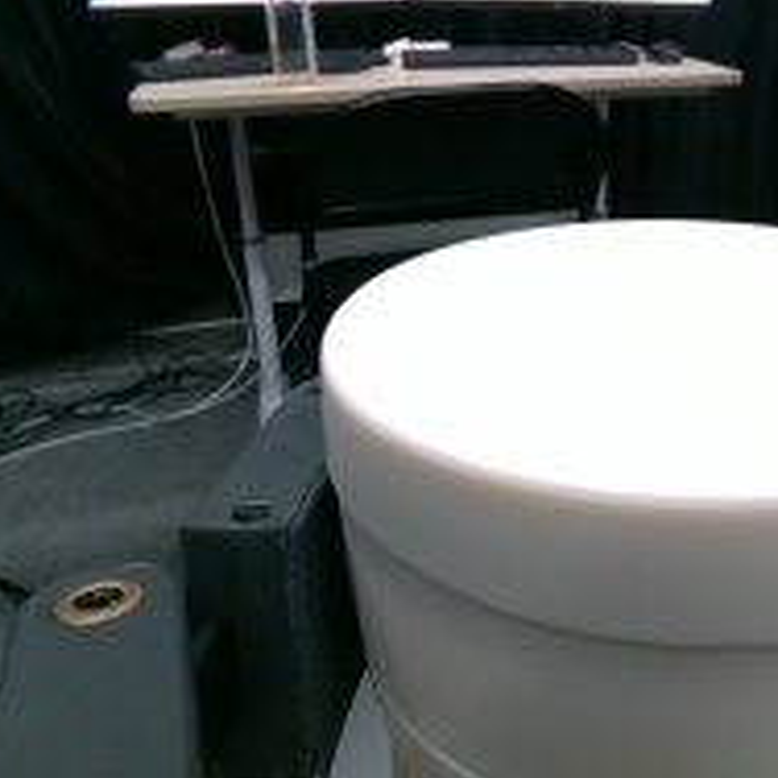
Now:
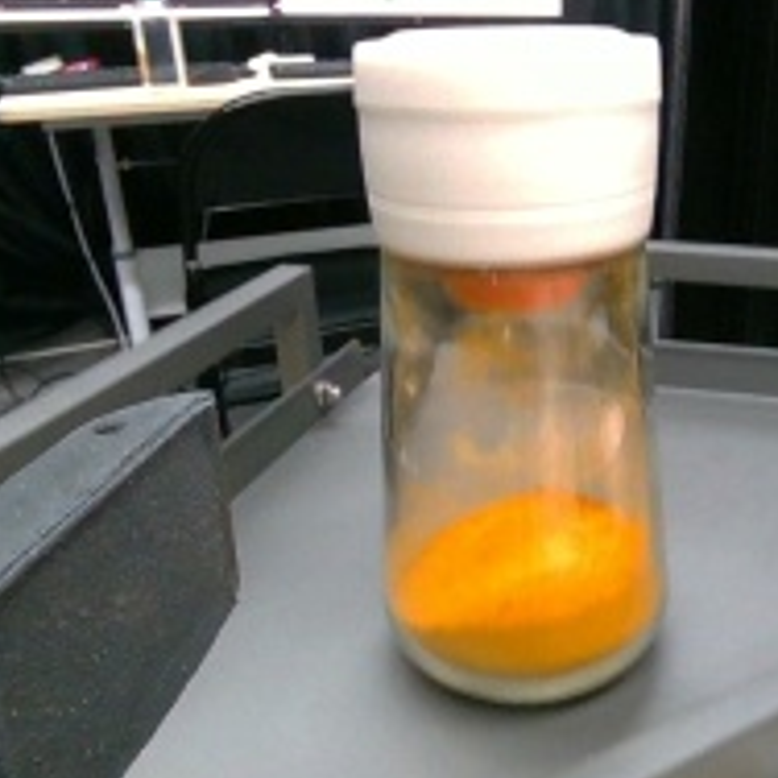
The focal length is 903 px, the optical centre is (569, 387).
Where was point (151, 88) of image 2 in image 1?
[282, 79]
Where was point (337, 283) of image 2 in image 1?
hidden
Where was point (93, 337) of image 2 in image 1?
[221, 315]
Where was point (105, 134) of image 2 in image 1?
[239, 123]
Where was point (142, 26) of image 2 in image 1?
[276, 15]
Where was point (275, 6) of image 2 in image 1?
out of view
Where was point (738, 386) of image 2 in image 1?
out of view
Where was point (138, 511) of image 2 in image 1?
on the gripper
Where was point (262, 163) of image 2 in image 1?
[380, 166]
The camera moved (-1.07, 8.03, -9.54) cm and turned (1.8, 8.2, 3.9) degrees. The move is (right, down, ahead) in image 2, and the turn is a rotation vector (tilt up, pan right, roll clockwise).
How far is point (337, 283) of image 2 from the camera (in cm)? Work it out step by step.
In image 1: hidden, so can't triangulate
Depth by eye ≈ 158.6 cm
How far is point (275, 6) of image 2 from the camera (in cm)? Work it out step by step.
In image 1: out of view, so can't triangulate
Depth by eye ≈ 191.0 cm
